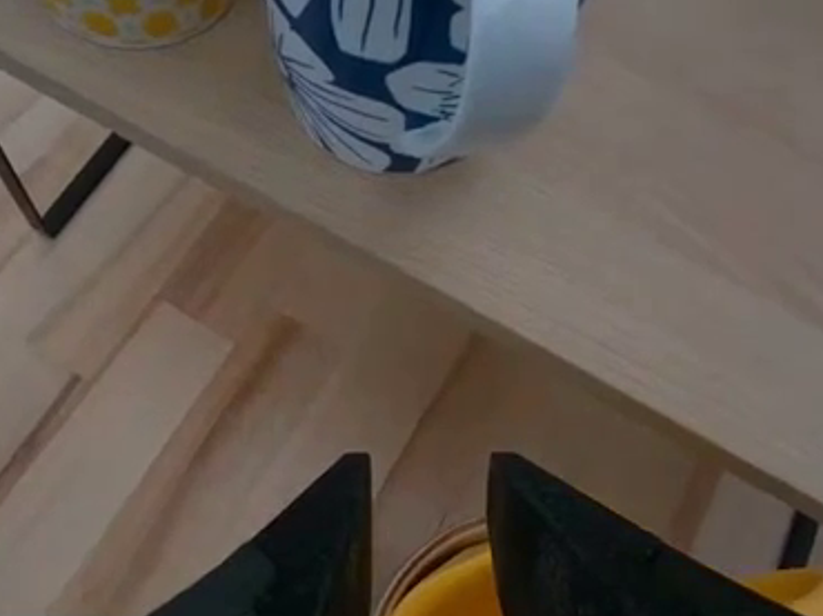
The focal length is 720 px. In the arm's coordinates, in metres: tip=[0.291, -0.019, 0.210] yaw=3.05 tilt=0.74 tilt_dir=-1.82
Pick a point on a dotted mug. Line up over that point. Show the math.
Dotted mug: at (132, 3)
Spot straight below the gripper: (323, 595)
Error right in the image ≈ -0.072 m
Error up in the image ≈ 0.149 m
Image right, in the arm's axes = (cos(yaw), sin(yaw)) = (cos(3.05), sin(3.05)) = (-0.996, 0.091)
Image up, in the arm's axes = (-sin(yaw), cos(yaw)) = (-0.091, -0.996)
Move = error right × image right + error up × image up = -0.072 × (-0.996, 0.091) + 0.149 × (-0.091, -0.996) = (0.058, -0.155) m
Target = tip + move = (0.291, -0.019) + (0.058, -0.155) = (0.349, -0.174) m
Distance to move = √(0.058² + (-0.155)²) = 0.165 m
Lined up before the move (within 0.02 m)? 0.165 ≥ 0.02, so no
